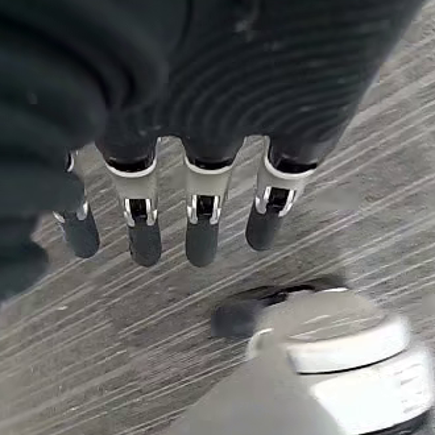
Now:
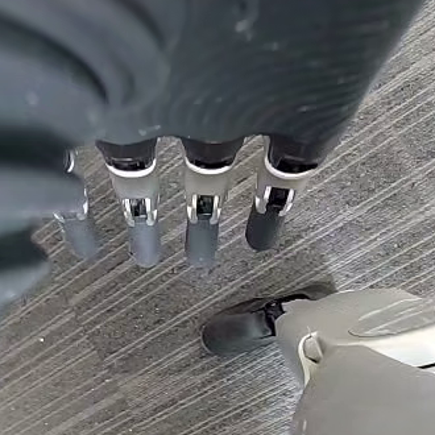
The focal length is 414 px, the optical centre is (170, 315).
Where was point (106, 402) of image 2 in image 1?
[117, 372]
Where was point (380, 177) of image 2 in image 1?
[404, 174]
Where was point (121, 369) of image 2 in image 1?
[134, 343]
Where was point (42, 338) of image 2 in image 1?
[64, 306]
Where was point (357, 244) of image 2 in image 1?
[373, 240]
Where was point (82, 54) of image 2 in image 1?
on the gripper
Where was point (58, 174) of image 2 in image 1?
on the gripper
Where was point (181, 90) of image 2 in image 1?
on the gripper
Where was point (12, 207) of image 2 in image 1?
on the gripper
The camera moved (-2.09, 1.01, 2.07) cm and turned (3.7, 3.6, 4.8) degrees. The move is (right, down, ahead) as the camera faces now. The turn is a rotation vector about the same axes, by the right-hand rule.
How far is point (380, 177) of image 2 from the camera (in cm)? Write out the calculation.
Match in image 1: (404, 174)
Lens distortion: small
Corrected for the turn = (404, 174) rotated by (-3.7, -3.6, -4.8) degrees = (356, 190)
Shift in x = 356 - 380 = -24 px
Pixels from centre = 356 - 170 = 186 px
Depth = (focal length · move right - pixels from centre · move ahead) / shift = (414 · (-2.09) - 186 · 2.07) / (-24) = (-865.26 - 385.02) / (-24) = -1250.28 / (-24) = 52.1 cm
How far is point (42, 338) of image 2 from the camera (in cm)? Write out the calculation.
Match in image 1: (64, 306)
Lens distortion: small
Corrected for the turn = (64, 306) rotated by (-3.7, -3.6, -4.8) degrees = (36, 343)
Shift in x = 36 - 42 = -6 px, too small to triangulate
Depth ≈ 64.9 cm
